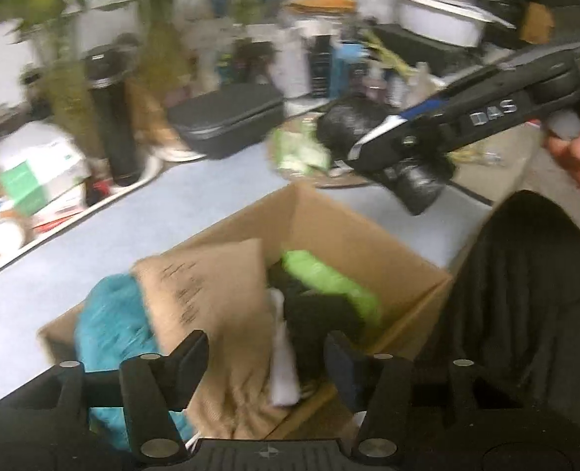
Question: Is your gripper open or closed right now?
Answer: It's open

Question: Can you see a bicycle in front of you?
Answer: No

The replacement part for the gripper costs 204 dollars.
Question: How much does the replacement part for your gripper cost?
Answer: 204 dollars

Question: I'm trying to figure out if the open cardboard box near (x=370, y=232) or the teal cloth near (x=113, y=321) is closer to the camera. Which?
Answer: The teal cloth

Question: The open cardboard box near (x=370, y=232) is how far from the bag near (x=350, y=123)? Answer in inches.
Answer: 4.1 inches

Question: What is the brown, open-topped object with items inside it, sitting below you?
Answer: Box

